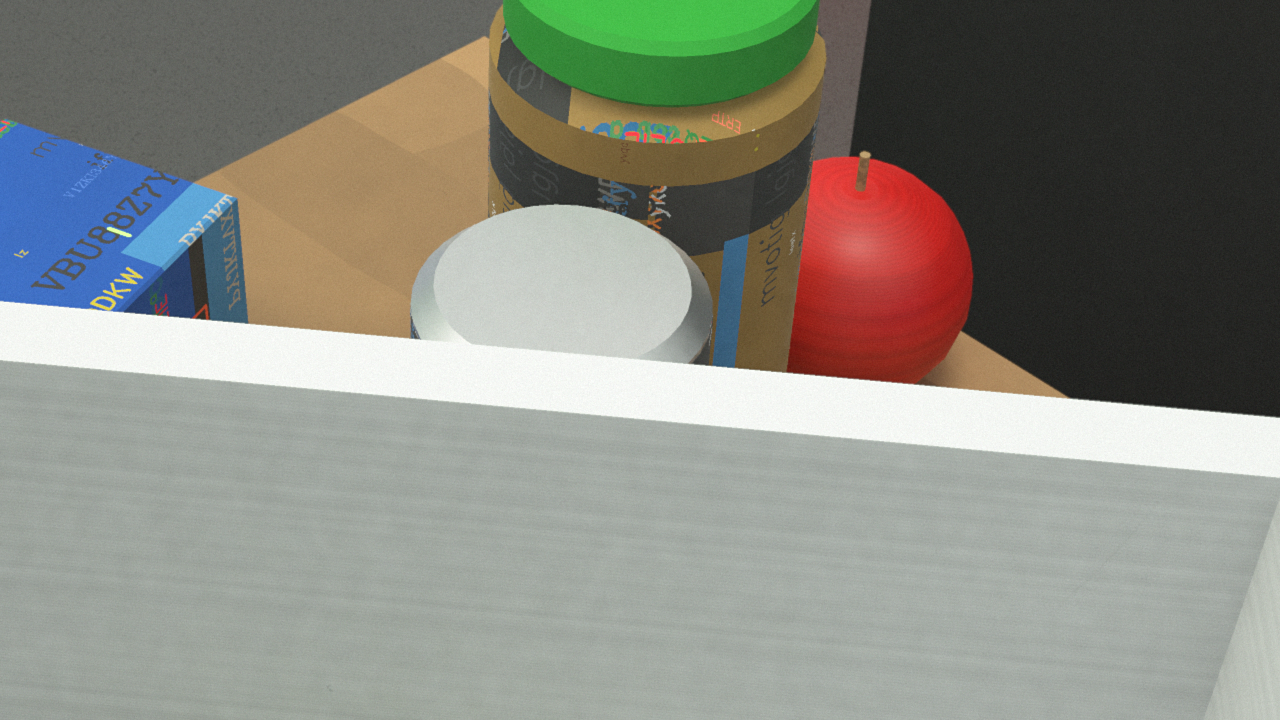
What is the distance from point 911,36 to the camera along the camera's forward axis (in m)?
0.858

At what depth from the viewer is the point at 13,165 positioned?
1.663ft

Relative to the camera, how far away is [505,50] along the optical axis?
44.1 centimetres

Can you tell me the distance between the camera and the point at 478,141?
2.108ft

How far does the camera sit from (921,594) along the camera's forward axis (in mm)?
331

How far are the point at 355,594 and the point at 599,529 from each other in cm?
4.1

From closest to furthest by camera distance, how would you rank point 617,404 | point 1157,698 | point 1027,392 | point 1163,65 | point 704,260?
point 617,404 < point 1157,698 < point 704,260 < point 1027,392 < point 1163,65

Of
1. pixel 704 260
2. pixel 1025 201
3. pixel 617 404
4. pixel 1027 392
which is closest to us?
pixel 617 404

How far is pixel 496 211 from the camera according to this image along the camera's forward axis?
46.3 centimetres

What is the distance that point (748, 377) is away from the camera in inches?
12.56

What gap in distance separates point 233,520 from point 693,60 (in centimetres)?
13.6

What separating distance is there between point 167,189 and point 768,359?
5.58 inches

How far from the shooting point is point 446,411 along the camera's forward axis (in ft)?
1.029

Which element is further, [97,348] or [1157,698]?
[1157,698]

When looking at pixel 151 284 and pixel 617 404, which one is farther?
pixel 151 284

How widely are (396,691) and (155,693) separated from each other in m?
0.040

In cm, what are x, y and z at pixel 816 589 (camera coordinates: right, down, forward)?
(2.6, 3.4, 33.2)

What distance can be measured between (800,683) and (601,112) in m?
0.130

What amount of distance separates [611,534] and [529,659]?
0.032 meters

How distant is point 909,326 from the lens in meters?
0.534

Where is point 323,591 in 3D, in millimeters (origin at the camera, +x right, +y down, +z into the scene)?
(-48, 35, 341)

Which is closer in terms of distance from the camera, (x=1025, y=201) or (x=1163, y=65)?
(x=1163, y=65)

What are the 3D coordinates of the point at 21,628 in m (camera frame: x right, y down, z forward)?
(-0.098, 0.042, 0.352)
